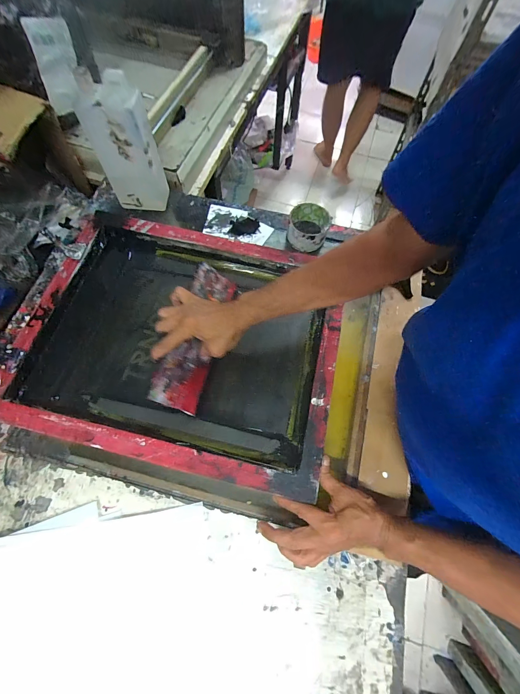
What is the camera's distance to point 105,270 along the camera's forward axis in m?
0.526

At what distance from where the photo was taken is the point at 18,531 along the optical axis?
0.377 metres

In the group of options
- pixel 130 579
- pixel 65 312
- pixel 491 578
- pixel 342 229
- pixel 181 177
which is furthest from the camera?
pixel 181 177

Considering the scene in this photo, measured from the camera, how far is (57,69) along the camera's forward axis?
56.9cm

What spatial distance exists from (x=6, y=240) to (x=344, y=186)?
173.9cm

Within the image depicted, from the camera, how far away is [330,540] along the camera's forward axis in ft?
1.170

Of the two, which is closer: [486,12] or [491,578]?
[491,578]

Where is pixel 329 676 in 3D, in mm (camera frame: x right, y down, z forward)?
(86, 408, 352)

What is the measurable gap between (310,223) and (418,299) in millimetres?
266

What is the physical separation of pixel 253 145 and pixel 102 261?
4.094 ft

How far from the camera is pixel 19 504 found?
40.0cm

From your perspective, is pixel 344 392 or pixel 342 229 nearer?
pixel 344 392

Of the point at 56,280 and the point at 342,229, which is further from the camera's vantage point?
the point at 342,229

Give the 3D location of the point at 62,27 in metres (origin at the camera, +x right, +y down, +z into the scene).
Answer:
(-0.387, -0.625, 0.556)

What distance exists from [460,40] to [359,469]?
121.5 centimetres

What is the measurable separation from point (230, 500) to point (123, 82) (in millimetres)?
627

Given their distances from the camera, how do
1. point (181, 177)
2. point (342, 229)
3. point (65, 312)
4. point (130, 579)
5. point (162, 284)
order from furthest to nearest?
point (181, 177)
point (342, 229)
point (162, 284)
point (65, 312)
point (130, 579)

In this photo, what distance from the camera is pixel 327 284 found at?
1.288 ft

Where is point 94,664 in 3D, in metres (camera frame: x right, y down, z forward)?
(-0.204, 0.390, 0.349)

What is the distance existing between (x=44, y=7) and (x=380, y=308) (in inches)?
33.49

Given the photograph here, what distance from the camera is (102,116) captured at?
0.436 m

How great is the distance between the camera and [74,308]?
47.9 centimetres

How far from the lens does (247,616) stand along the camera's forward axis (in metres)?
0.371
